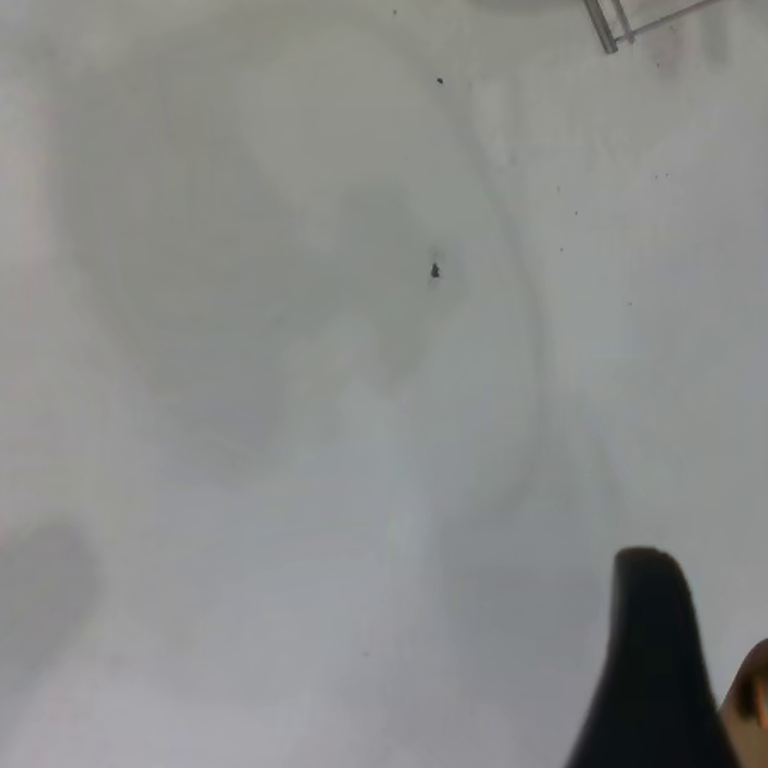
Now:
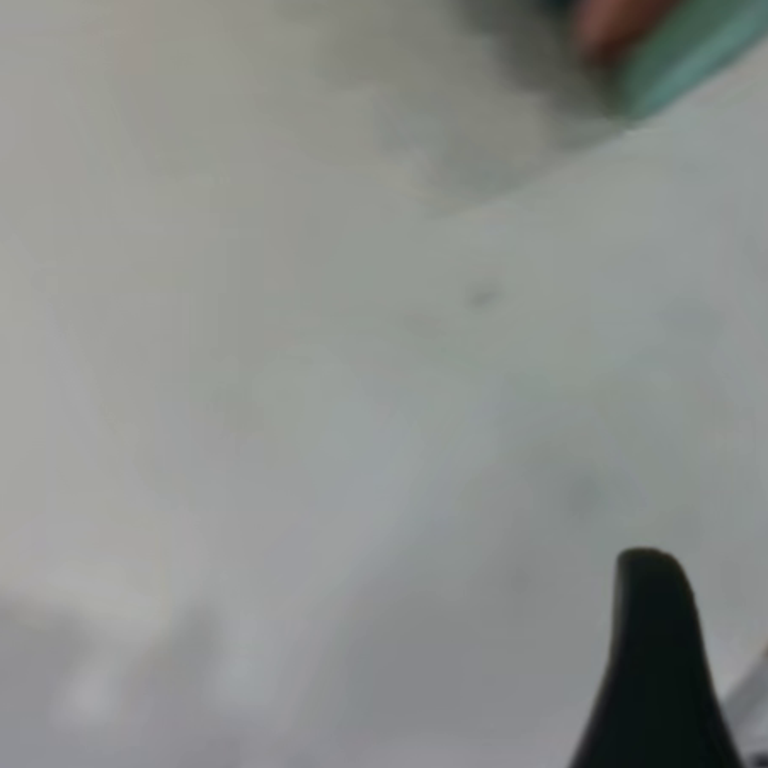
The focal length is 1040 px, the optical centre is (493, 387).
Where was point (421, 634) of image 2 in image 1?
out of view
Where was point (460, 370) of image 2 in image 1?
[389, 391]
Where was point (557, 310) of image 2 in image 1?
[507, 300]
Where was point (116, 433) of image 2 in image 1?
out of view
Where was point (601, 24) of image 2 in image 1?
out of view
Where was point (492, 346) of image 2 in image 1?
[431, 353]
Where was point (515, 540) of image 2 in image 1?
[452, 656]
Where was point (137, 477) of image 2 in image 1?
out of view
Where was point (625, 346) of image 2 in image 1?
[577, 355]
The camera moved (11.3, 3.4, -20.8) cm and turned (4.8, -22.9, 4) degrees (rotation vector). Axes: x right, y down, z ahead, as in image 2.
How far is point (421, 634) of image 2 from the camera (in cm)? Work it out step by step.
Same point in image 1: out of view, so can't triangulate
Depth: about 48.3 cm
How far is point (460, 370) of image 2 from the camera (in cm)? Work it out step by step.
Same point in image 1: (389, 391)
Lens distortion: small
Without the rotation = (389, 391) rotated by (-4.8, 22.9, -4) degrees = (819, 474)
Parallax in x = 819 - 460 = 359 px
Pixels from centre = 819 - 493 = 326 px
Depth = (focal length * move right - pixels from centre * move ahead) / parallax = (1040 * 11.3 - 326 * (-20.8)) / 359 = (11752 - (-6780.8)) / 359 = 18532.8 / 359 = 51.6 cm
